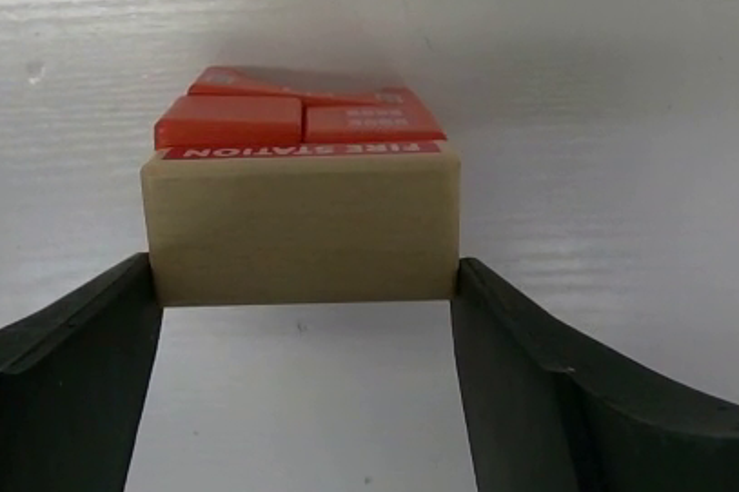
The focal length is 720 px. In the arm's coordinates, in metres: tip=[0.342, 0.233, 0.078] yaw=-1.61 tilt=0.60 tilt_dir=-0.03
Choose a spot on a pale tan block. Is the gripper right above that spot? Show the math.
Pale tan block: at (354, 227)
Spot straight below the gripper: (304, 273)
Gap right in the picture ~ 0.009 m
Gap up in the picture ~ 0.013 m
Picture right, in the arm's axes = (cos(yaw), sin(yaw)) = (cos(-1.61), sin(-1.61)) = (-0.039, -0.999)
Picture up, in the arm's axes = (-sin(yaw), cos(yaw)) = (0.999, -0.039)
Move = gap right * picture right + gap up * picture up = 0.009 * (-0.039, -0.999) + 0.013 * (0.999, -0.039) = (0.013, -0.009) m
New position = tip + move = (0.342, 0.233) + (0.013, -0.009) = (0.355, 0.224) m
Distance to move = sqrt(0.013**2 + (-0.009)**2) = 0.016 m
Lined up (within 0.02 m)? 0.016 < 0.02, so yes
